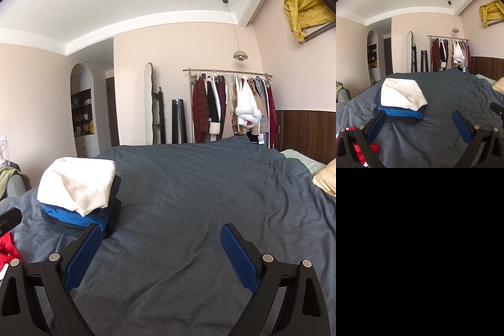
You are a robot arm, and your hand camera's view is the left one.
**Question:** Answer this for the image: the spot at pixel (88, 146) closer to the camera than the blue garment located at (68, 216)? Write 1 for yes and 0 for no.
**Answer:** 0

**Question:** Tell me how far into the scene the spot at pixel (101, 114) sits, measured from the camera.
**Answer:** 3.336 meters

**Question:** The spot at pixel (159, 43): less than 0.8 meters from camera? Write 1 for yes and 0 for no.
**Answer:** 0

